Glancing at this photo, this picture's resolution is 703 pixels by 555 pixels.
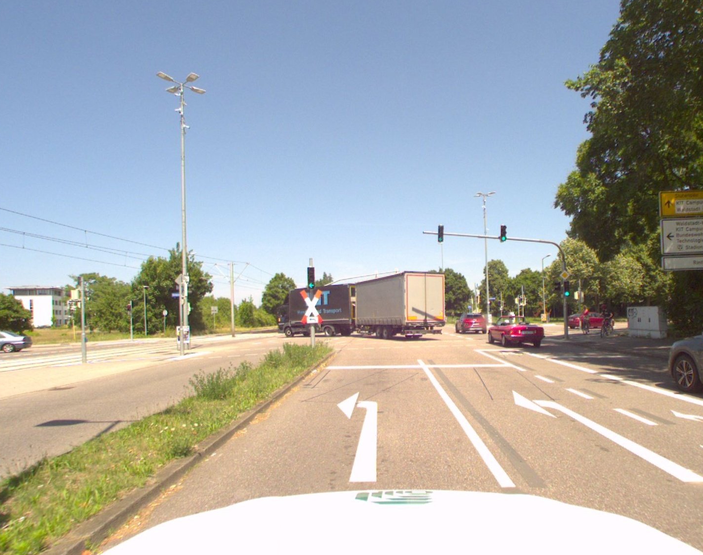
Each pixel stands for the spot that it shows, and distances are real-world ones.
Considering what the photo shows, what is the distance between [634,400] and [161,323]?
174ft

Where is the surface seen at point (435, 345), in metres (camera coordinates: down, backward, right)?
(3.09, -21.27, 3.87)

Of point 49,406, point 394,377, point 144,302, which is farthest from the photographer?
point 144,302

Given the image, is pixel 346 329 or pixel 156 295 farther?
pixel 156 295

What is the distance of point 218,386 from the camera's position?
27.1 feet

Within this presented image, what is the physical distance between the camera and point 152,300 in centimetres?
5341

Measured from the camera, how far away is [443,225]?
2376 cm

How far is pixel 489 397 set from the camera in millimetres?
8236

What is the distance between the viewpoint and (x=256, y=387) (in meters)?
8.76

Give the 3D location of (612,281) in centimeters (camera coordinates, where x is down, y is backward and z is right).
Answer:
(46, -5717, 3271)

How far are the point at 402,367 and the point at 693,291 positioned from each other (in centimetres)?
1332

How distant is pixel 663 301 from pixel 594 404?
1513 centimetres

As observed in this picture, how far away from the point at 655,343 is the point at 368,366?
12004 millimetres

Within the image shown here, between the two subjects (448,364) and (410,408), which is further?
(448,364)

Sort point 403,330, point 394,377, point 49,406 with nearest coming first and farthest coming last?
point 49,406
point 394,377
point 403,330

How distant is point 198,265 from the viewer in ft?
192

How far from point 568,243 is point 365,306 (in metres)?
42.7

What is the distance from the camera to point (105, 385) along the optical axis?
39.2ft

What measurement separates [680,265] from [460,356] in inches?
327

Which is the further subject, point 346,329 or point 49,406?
point 346,329

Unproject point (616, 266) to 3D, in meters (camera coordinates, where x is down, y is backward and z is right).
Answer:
(-1.38, -57.74, 33.44)

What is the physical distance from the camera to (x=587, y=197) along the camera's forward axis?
19.1 meters

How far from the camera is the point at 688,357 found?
834 centimetres
